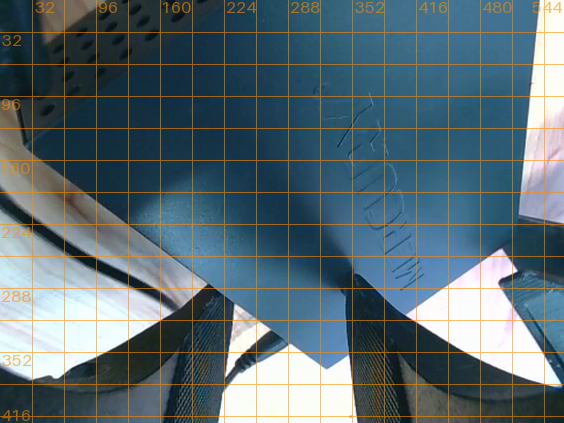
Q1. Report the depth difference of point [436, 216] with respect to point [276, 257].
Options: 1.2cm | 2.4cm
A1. 2.4cm

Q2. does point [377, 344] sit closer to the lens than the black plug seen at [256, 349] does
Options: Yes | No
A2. Yes

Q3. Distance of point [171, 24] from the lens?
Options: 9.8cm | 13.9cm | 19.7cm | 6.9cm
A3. 6.9cm

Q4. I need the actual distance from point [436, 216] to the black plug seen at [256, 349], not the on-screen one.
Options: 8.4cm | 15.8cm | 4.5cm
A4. 8.4cm

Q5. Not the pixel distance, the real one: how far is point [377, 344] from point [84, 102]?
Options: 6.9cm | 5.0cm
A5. 6.9cm

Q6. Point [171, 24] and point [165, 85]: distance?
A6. 0.9cm

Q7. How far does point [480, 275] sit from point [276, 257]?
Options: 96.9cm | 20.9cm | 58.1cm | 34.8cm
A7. 20.9cm

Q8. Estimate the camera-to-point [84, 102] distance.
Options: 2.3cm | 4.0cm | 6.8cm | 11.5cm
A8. 6.8cm

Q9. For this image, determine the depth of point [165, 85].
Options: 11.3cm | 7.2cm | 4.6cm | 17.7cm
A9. 7.2cm

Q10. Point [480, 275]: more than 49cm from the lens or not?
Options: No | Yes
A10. No

